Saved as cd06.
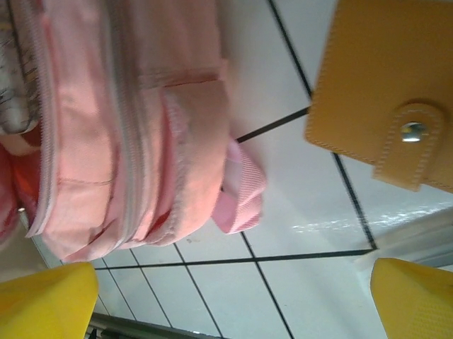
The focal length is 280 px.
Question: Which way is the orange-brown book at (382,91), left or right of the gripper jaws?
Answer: right

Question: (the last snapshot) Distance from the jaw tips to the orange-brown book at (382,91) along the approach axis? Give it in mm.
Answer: 67

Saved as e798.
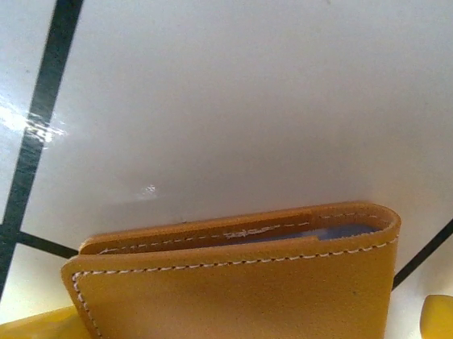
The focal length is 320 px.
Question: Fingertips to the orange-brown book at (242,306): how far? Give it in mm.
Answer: 22

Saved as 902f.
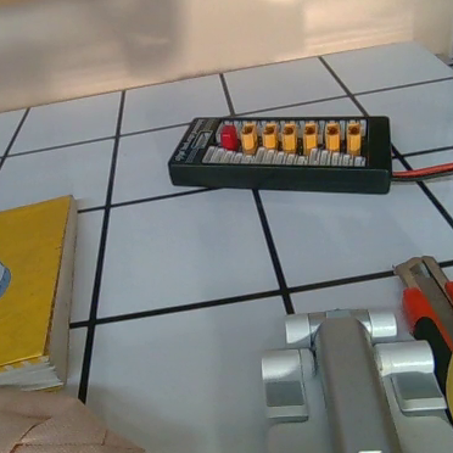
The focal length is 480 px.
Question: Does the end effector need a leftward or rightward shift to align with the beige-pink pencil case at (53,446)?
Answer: left

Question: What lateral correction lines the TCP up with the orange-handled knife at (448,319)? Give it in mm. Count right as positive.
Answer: +103

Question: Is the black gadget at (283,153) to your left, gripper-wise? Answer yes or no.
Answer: No

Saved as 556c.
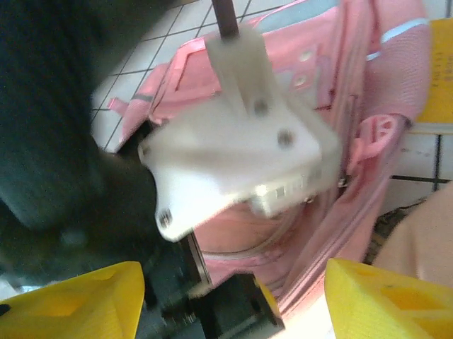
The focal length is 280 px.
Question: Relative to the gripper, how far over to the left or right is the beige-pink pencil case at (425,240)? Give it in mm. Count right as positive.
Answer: +123

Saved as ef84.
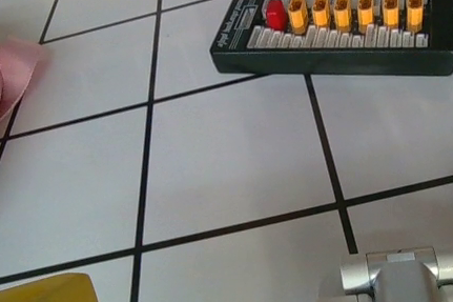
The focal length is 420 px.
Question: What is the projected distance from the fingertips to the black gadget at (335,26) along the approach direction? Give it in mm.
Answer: 187

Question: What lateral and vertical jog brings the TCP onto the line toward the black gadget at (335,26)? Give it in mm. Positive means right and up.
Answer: (+26, +22)

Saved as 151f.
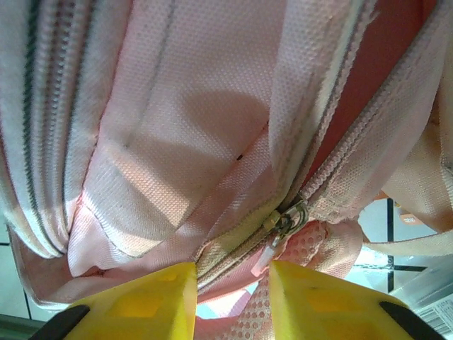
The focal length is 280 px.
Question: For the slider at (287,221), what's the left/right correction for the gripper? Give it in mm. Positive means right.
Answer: +18

